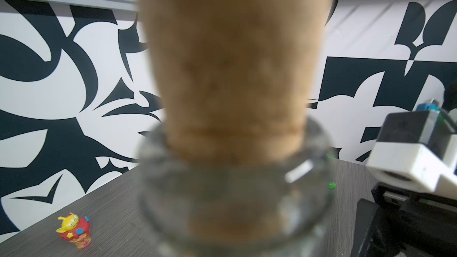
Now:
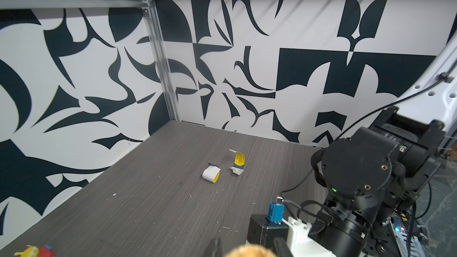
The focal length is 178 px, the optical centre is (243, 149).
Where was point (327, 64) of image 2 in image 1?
[381, 73]
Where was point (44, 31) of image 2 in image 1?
[119, 30]
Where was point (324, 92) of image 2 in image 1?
[375, 105]
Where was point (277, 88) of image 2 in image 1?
[320, 99]
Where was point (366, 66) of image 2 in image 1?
[430, 77]
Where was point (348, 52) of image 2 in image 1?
[407, 61]
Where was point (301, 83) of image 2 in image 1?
[348, 94]
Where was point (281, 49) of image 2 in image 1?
[328, 58]
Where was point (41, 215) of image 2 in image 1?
[85, 192]
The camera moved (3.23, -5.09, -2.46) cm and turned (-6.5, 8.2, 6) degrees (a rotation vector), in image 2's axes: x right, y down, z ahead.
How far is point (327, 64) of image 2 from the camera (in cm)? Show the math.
Same point in image 1: (381, 73)
Lens distortion: small, but non-square pixels can throw off triangulation
Depth ≈ 56.5 cm
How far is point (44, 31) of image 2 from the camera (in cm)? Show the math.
Same point in image 1: (119, 30)
Lens distortion: small, but non-square pixels can throw off triangulation
Depth ≈ 40.6 cm
